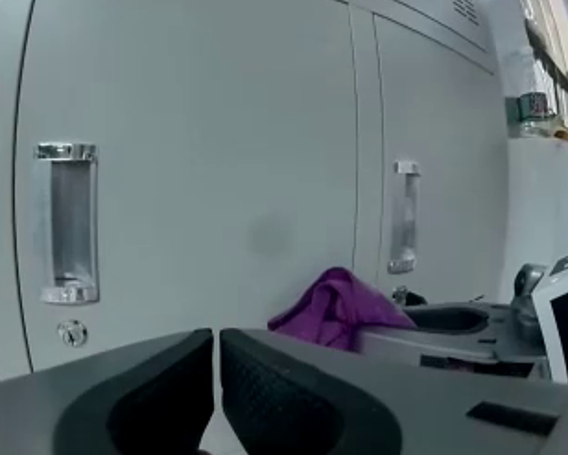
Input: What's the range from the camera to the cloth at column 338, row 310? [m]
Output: Approximately 0.209m
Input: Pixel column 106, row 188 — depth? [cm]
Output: Approximately 14.8cm
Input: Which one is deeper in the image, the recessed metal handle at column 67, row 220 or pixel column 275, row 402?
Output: The recessed metal handle at column 67, row 220
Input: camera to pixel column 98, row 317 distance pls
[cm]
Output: Approximately 15.7cm
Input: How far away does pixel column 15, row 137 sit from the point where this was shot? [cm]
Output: Approximately 11.4cm
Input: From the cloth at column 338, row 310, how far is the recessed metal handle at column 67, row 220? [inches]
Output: Approximately 7.8in
